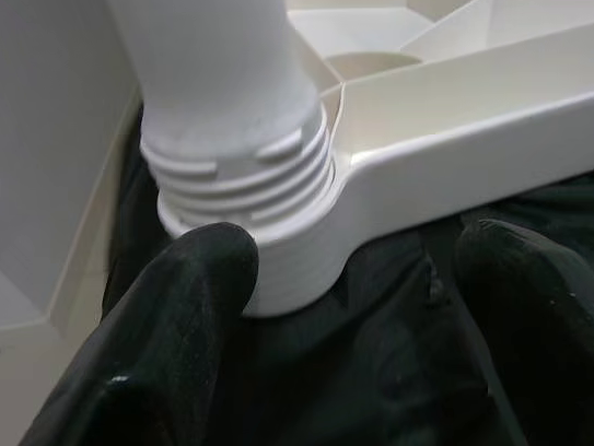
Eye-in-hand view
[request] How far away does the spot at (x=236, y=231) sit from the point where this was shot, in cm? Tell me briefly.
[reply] Somewhere near 9.4 centimeters.
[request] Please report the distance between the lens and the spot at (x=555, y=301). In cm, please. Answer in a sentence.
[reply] The depth is 6.3 centimeters.
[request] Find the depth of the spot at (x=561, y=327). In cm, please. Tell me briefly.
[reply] Maybe 6.1 centimeters.
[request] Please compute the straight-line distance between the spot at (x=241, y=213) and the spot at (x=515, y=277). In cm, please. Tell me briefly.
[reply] About 6.2 centimeters apart.
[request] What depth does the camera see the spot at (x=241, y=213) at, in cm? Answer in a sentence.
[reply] It's 10.9 centimeters away.
